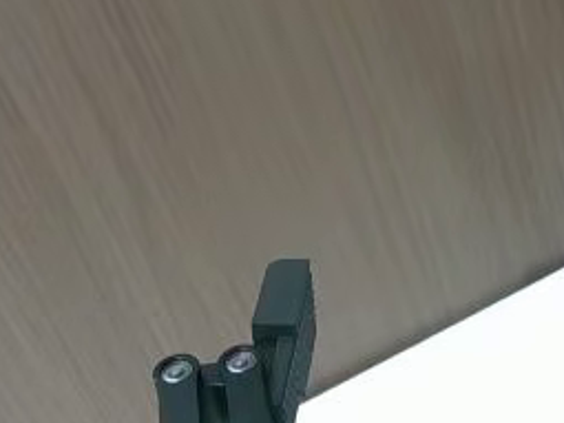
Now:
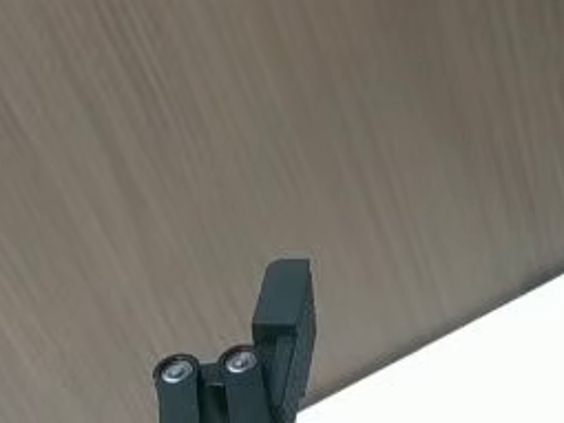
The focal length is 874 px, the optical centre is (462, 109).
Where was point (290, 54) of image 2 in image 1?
[293, 42]
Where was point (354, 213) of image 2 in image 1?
[358, 203]
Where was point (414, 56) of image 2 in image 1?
[418, 45]
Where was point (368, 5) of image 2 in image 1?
out of view
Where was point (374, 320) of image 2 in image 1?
[378, 310]
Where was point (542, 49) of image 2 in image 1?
[547, 39]
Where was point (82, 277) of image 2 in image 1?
[85, 267]
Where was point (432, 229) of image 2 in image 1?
[435, 219]
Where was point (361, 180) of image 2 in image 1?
[364, 170]
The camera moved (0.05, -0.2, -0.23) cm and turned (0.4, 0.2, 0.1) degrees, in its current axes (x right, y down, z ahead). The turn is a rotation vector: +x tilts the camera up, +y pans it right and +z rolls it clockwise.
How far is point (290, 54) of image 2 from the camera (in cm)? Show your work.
In image 1: (293, 42)
Lens distortion: small
With the camera's turn undone = (293, 42) rotated by (-0.4, -0.2, -0.1) degrees = (290, 48)
Shift in y = 48 - 54 = -6 px, too small to triangulate
Depth ≈ 36.0 cm
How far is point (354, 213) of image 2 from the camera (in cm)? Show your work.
In image 1: (358, 203)
Lens distortion: small
With the camera's turn undone = (358, 203) rotated by (-0.4, -0.2, -0.1) degrees = (355, 209)
Shift in y = 209 - 213 = -4 px, too small to triangulate
Depth ≈ 39.5 cm
